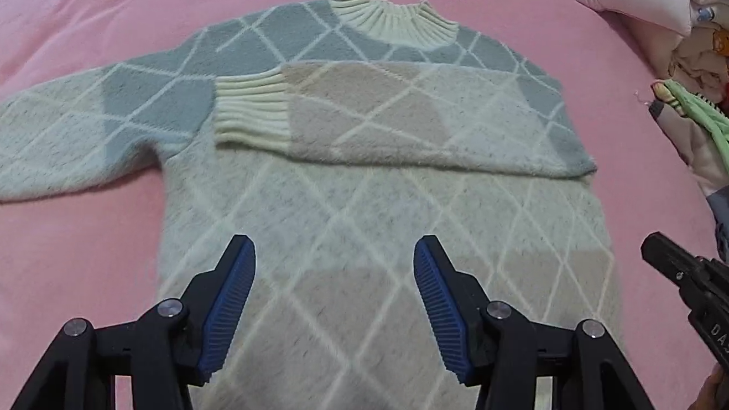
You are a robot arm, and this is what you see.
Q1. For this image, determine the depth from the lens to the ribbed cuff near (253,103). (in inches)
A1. Depth: 11 in.

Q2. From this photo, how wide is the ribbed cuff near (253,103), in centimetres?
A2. I'd put it at 6 cm.

